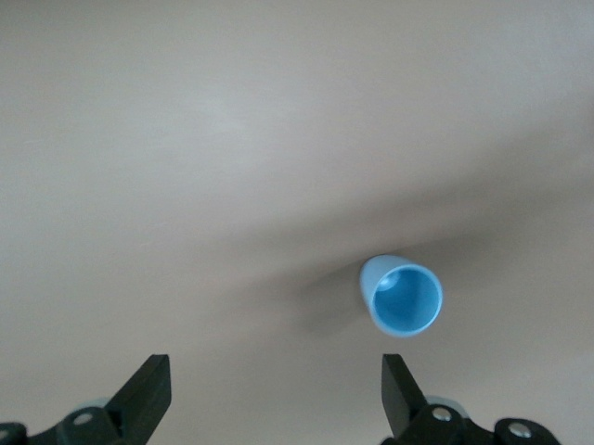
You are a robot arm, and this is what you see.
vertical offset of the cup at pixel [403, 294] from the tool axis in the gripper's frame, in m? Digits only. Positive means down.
0.05

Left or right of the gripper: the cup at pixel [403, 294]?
right

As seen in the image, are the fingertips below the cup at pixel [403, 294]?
yes

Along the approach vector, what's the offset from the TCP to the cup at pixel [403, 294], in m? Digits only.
0.28

